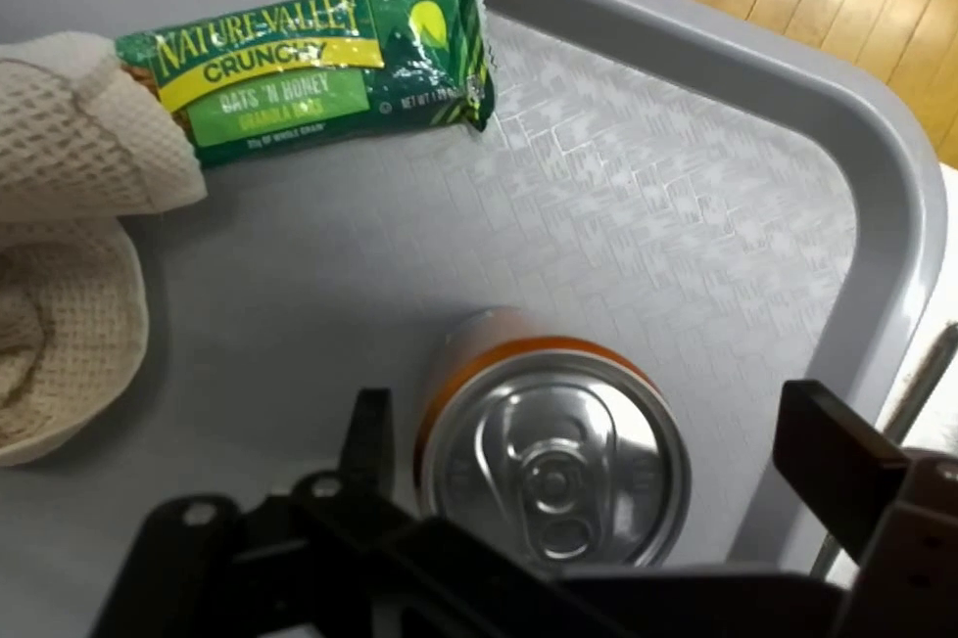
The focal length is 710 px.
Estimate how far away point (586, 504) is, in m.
0.142
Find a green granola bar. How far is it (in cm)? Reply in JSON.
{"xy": [333, 65], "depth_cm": 21.1}
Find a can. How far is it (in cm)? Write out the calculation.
Position in the image: (550, 456)
Edge pixels: (427, 394), (686, 508)
Apparent size = sqrt((686 - 427)**2 + (508 - 394)**2) = 283 px
True size ~ 5.7 cm
Distance = focal length * true size / apparent size = 710 * 5.7 / 283 = 14.3 cm
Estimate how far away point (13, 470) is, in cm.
24.7
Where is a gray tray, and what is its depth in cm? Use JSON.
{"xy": [643, 214], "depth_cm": 23.8}
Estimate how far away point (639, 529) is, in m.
0.144
